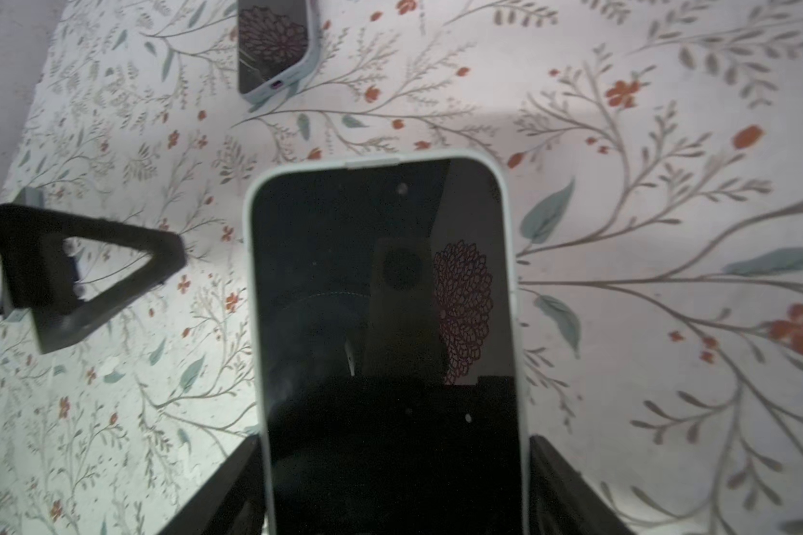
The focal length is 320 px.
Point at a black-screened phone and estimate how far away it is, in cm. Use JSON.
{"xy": [385, 299], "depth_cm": 8.7}
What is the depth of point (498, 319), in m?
0.084
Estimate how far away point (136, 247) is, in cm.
15.5
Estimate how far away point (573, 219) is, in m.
0.146
